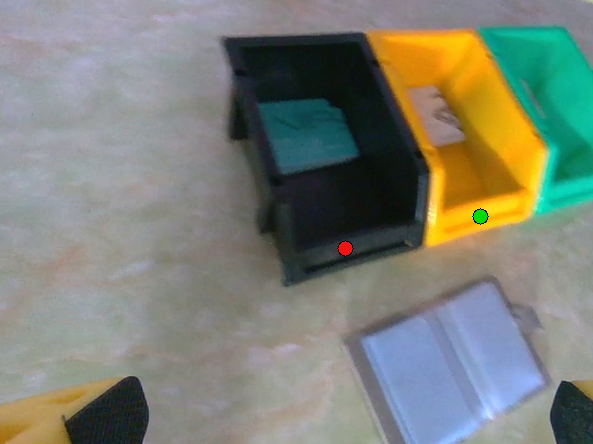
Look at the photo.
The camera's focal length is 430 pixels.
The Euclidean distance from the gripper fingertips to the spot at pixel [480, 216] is 11.6 inches.
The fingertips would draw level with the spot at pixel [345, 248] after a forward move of 7.9 inches.
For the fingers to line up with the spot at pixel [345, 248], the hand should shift 0.2 inches left.
